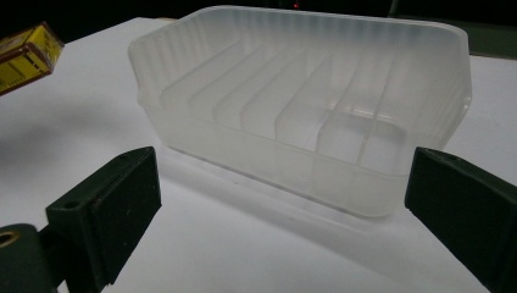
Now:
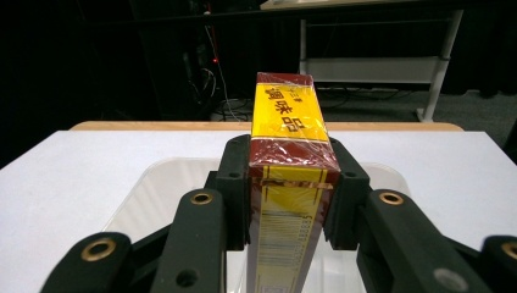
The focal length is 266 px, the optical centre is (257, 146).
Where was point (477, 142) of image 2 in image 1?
out of view
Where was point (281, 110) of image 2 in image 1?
out of view
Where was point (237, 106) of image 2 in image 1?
hidden
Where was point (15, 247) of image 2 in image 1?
[90, 79]
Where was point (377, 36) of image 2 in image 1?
out of view
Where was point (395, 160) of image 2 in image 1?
hidden
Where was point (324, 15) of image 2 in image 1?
out of view
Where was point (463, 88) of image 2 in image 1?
out of view
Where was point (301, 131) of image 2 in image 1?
out of view
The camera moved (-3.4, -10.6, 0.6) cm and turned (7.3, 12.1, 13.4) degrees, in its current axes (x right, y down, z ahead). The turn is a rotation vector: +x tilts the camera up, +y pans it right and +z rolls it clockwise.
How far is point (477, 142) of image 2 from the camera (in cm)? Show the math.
In image 1: out of view, so can't triangulate
Depth ≈ 38.2 cm
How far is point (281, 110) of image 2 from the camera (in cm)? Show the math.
In image 1: out of view, so can't triangulate
Depth ≈ 9.9 cm
